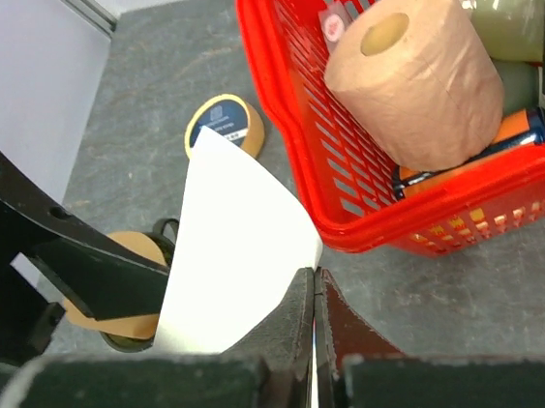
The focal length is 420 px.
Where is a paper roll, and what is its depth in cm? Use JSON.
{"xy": [410, 76], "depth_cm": 28.3}
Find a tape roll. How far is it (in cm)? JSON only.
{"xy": [226, 113], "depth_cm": 55.8}
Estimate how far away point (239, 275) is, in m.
0.159
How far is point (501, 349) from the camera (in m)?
0.394
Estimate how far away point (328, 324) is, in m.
0.093
